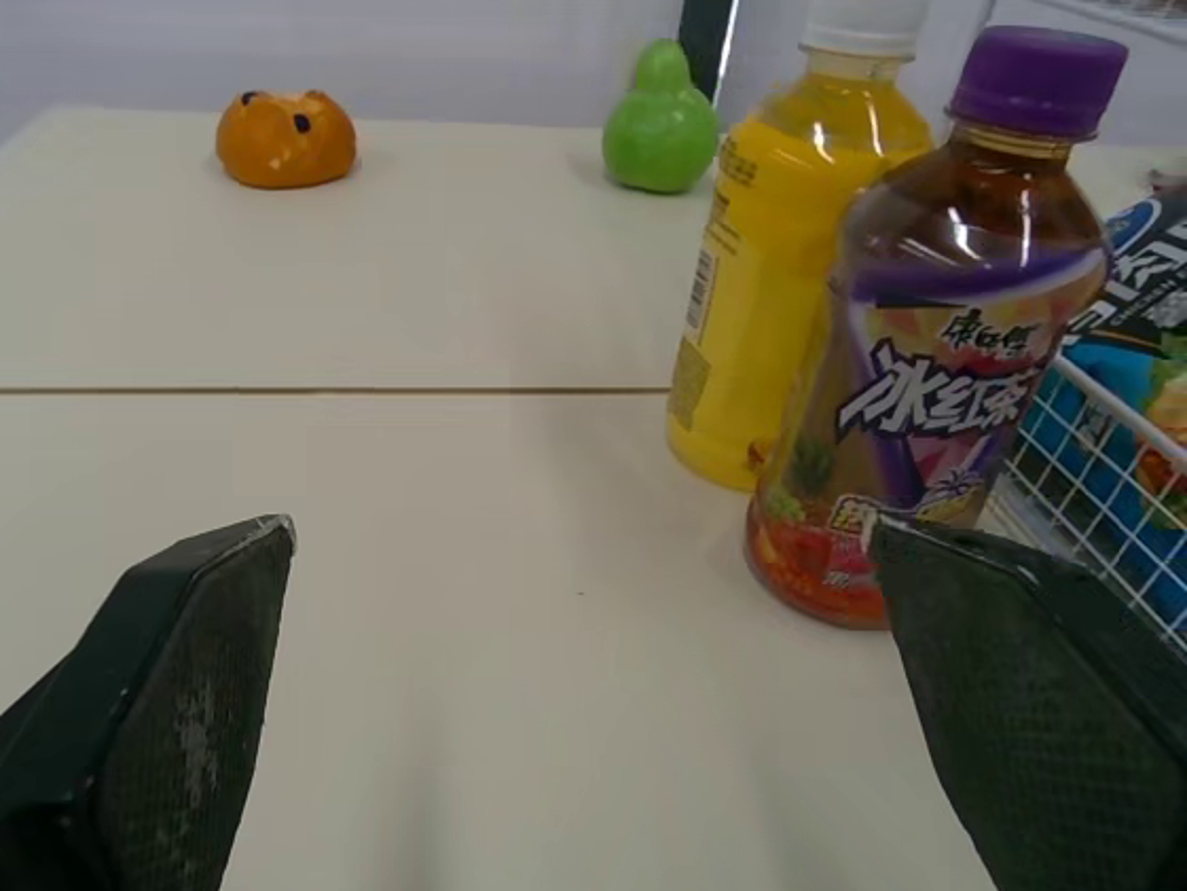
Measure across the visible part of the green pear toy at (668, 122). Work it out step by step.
True size ≈ 7.6 cm
Endpoints: (636, 190), (691, 75)
Size in the image = √((691 − 636)² + (190 − 75)²) = 127 px
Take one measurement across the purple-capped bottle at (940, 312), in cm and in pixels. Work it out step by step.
True size ≈ 15.3 cm
Endpoints: (786, 601), (1089, 36)
Size in the image = √((1089 − 786)² + (601 − 36)²) = 641 px
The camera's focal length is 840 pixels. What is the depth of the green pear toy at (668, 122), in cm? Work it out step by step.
Distance from the camera = focal length × true size ÷ size in the image = 840 × 7.6 ÷ 127 = 50.3 cm
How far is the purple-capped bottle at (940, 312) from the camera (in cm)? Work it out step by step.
Distance from the camera = focal length × true size ÷ size in the image = 840 × 15.3 ÷ 641 = 20.0 cm
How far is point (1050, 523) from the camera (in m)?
0.28
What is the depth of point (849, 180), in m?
0.23
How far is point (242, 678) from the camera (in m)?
0.08
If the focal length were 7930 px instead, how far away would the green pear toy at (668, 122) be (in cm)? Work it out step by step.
Distance from the camera = focal length × true size ÷ size in the image = 7930 × 7.6 ÷ 127 = 474.6 cm
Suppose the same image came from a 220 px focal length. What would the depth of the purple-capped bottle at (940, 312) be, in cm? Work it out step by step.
Distance from the camera = focal length × true size ÷ size in the image = 220 × 15.3 ÷ 641 = 5.3 cm
